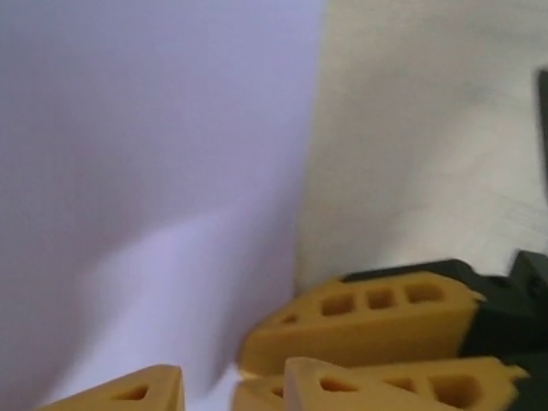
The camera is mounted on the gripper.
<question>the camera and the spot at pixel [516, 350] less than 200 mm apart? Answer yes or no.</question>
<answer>Yes.</answer>
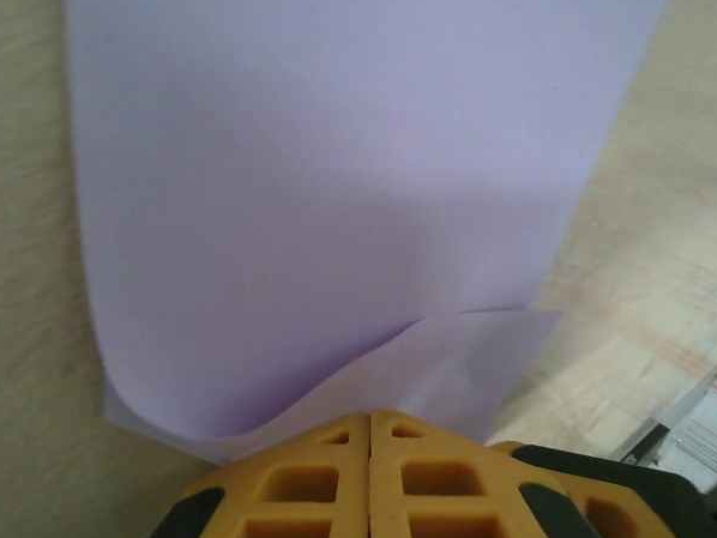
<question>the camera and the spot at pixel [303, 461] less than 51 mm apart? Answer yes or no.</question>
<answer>No.</answer>
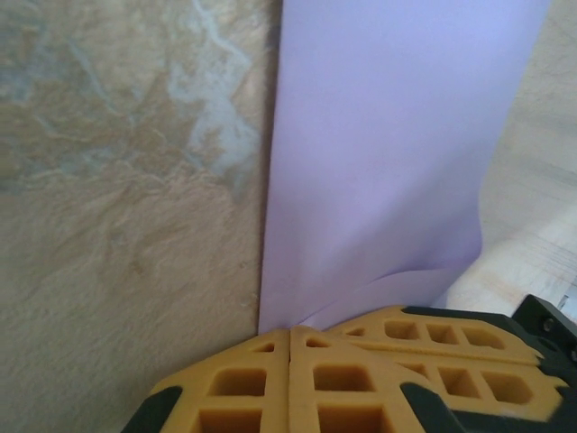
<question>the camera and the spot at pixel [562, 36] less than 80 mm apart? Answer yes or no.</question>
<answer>No.</answer>
